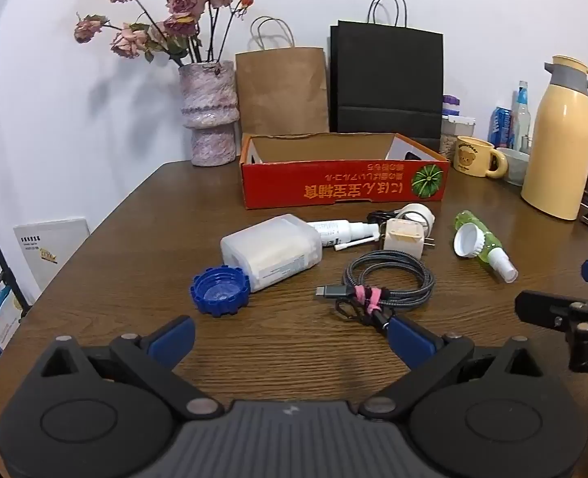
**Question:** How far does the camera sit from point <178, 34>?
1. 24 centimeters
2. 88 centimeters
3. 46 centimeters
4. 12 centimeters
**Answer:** 3

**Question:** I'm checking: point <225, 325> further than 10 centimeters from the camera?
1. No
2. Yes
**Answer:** 2

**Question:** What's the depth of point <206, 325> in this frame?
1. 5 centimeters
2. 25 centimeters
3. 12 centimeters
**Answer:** 2

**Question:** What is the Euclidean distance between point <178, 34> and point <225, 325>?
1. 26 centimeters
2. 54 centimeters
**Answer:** 2

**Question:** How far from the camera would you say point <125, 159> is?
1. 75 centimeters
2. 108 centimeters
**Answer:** 1

